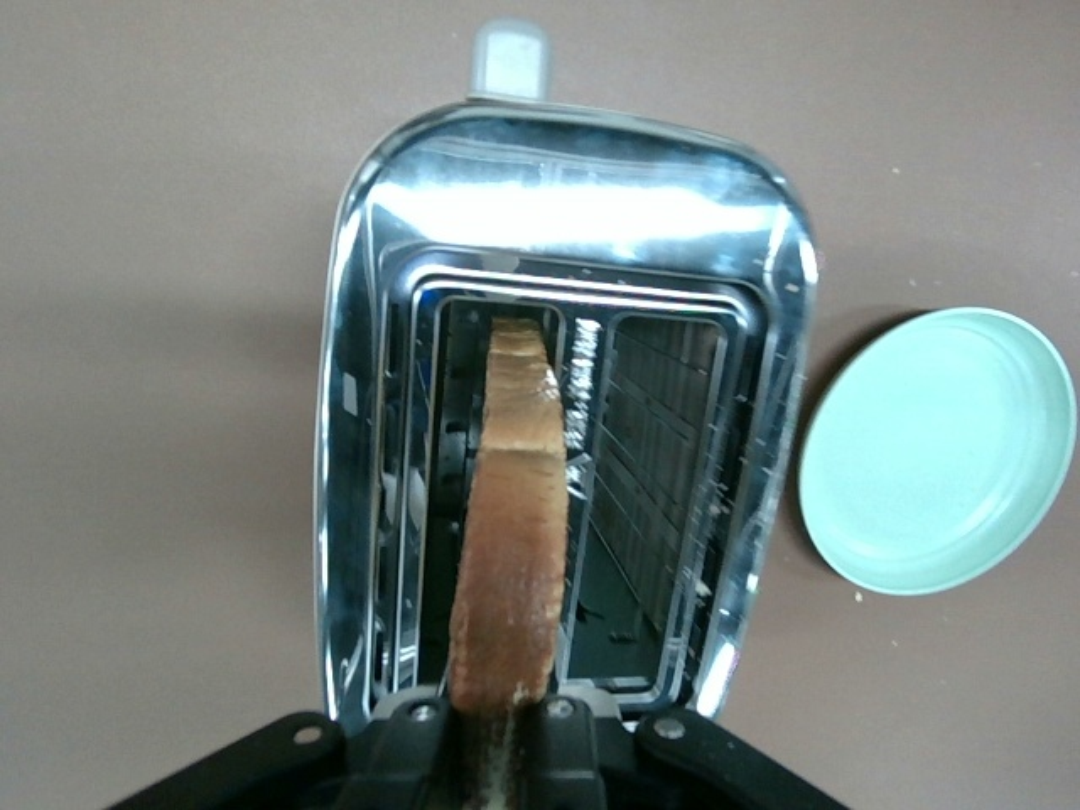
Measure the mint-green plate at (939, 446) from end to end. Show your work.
Physical span ≈ 19.6 cm
Edge pixels: (828, 561), (1047, 341)
Span in pixels = √((1047 − 828)² + (561 − 341)²) = 310 px
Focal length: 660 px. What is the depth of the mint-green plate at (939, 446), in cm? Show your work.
Depth = focal length × physical span ÷ span in pixels = 660 × 19.6 ÷ 310 = 41.7 cm
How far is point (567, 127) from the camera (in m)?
0.179
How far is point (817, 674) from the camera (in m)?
0.487
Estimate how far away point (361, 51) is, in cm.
32.2
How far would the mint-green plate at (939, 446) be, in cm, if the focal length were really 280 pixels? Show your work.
Depth = focal length × physical span ÷ span in pixels = 280 × 19.6 ÷ 310 = 17.7 cm
